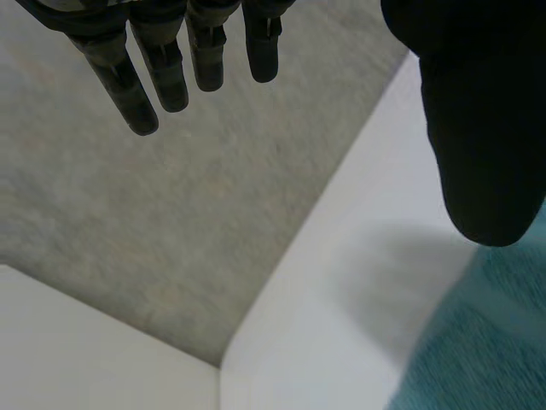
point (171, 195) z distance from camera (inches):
20.4
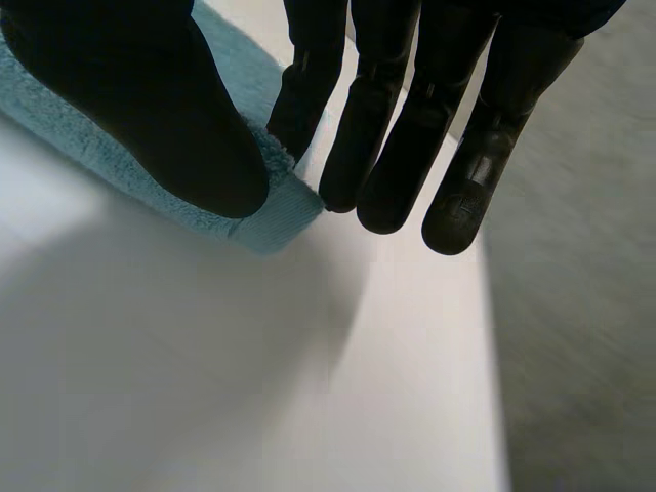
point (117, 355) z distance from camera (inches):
4.5
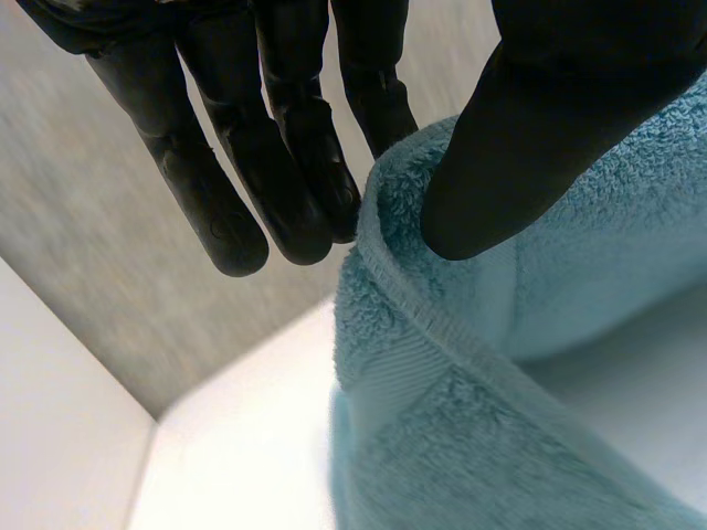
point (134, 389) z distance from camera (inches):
26.8
